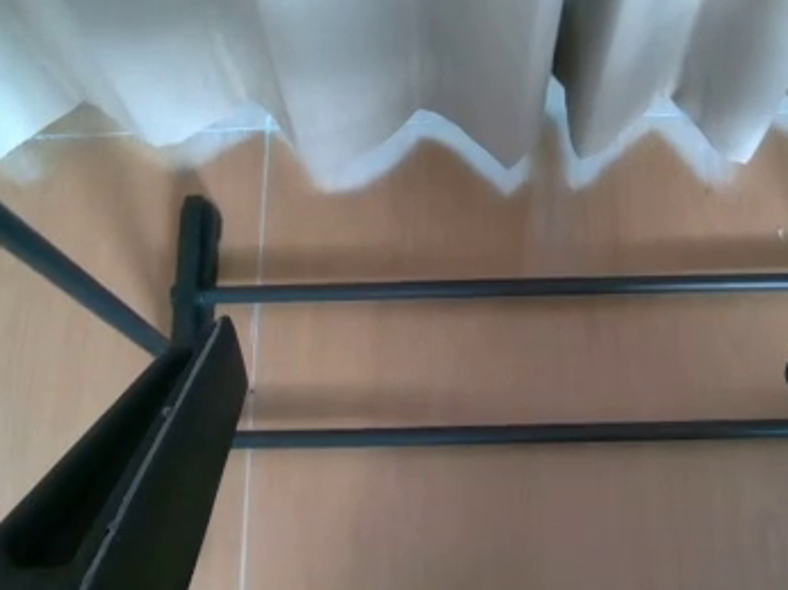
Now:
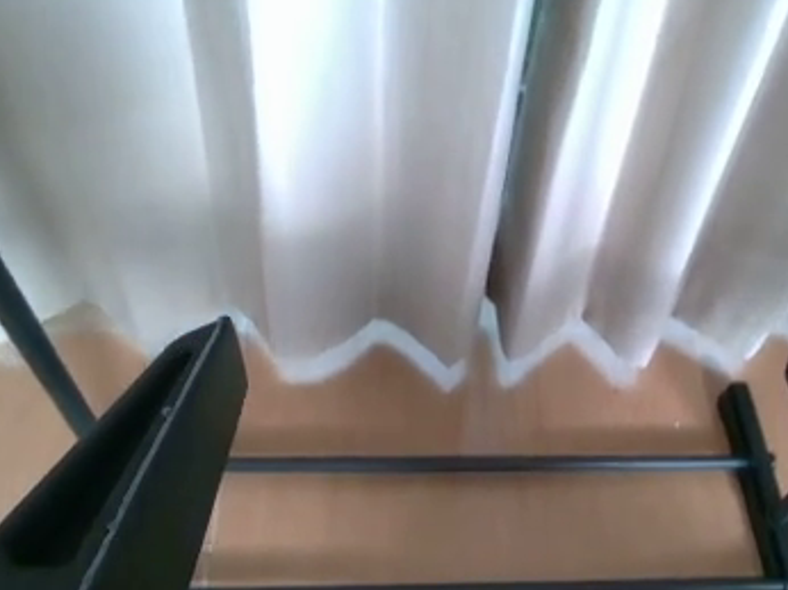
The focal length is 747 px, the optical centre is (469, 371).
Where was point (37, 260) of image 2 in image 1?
[18, 58]
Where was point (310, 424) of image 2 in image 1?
[352, 242]
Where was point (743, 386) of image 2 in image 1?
out of view
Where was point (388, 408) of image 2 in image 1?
[439, 220]
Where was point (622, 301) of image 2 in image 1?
[725, 80]
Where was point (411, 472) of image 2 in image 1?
[466, 296]
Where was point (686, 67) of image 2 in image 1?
out of view
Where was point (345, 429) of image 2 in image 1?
[390, 247]
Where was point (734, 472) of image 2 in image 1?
out of view
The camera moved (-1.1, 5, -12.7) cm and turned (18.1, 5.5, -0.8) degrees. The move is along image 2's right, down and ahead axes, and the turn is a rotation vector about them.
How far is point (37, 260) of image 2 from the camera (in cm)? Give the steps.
Match in image 1: (18, 58)
Lens distortion: small
With the camera's turn undone = (18, 58) rotated by (-18.1, -5.5, 0.8) degrees = (-42, 293)
Parallax in x = -42 − 37 = -79 px
Pixels from centre = -42 − 469 = -511 px
Depth = (focal length × move right − pixels from centre × move ahead) ÷ parallax = (747 × (-1.1) − (-511) × (-12.7)) ÷ (-79) = (-821.7 − 6489.7) ÷ (-79) = -7311.4 ÷ (-79) = 92.5 cm
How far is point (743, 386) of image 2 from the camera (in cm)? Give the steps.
Match in image 1: out of view, so can't triangulate
Depth by eye ≈ 102.6 cm
